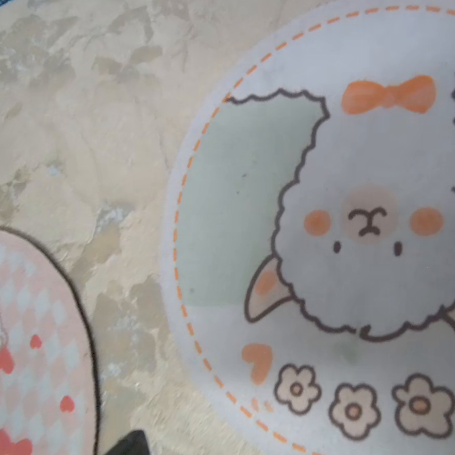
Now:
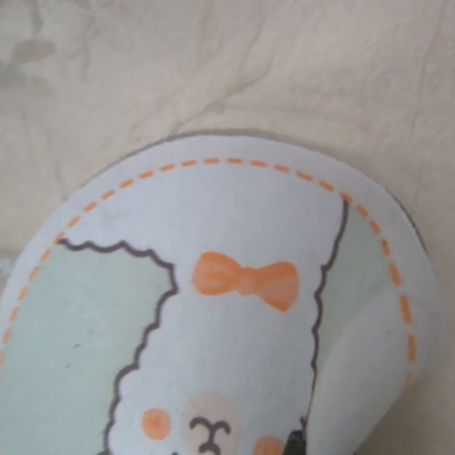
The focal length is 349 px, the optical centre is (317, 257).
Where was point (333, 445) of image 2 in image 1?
moved
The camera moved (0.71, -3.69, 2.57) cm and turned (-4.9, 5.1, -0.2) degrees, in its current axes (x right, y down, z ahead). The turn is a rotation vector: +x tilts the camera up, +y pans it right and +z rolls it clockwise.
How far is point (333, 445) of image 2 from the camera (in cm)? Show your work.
Same point in image 1: it moved, so can't triangulate
Depth by eye ≈ 8.5 cm
